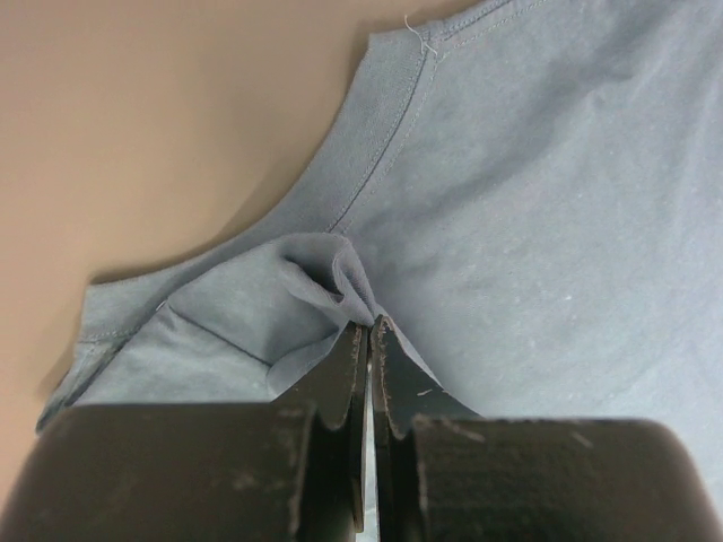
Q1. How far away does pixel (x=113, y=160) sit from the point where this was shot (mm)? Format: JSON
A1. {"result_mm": 170}

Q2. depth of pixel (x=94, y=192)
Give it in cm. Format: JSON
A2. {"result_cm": 17.2}

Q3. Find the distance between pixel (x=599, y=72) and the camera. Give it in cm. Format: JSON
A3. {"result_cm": 20.3}

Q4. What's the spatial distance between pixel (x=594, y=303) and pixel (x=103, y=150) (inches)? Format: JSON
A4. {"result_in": 10.1}

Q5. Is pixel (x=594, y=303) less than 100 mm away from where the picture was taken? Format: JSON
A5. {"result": false}

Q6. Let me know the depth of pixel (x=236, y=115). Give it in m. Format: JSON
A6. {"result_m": 0.174}

